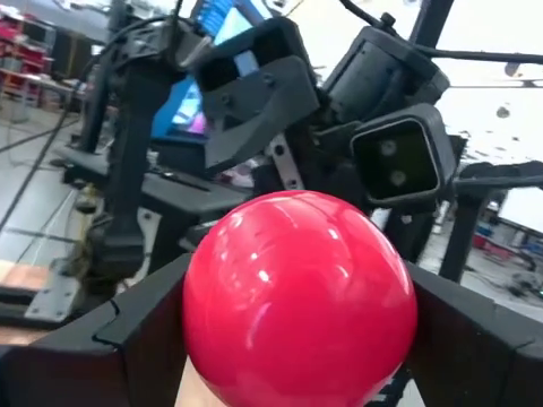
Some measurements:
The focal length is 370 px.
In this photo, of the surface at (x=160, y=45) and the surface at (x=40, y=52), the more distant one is the surface at (x=40, y=52).
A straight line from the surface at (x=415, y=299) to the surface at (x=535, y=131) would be sixteen feet long.
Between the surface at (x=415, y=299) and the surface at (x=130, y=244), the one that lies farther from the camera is the surface at (x=130, y=244).
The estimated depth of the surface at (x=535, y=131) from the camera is thirteen feet.
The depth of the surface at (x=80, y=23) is fourteen feet.
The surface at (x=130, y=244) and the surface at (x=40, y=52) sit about seventeen feet from each other.
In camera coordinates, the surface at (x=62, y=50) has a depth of fifteen feet.
